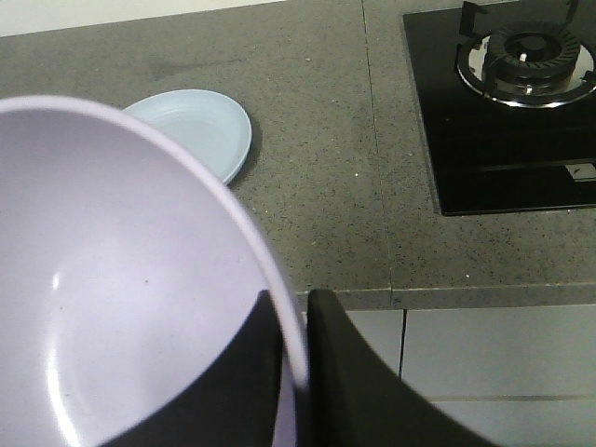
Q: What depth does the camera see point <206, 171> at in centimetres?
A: approx. 11.3 centimeters
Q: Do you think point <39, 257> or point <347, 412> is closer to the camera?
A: point <347, 412>
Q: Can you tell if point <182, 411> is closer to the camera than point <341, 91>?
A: yes
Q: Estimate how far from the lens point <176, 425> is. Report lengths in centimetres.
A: approx. 6.3 centimeters
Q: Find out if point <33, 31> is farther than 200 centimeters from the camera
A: no
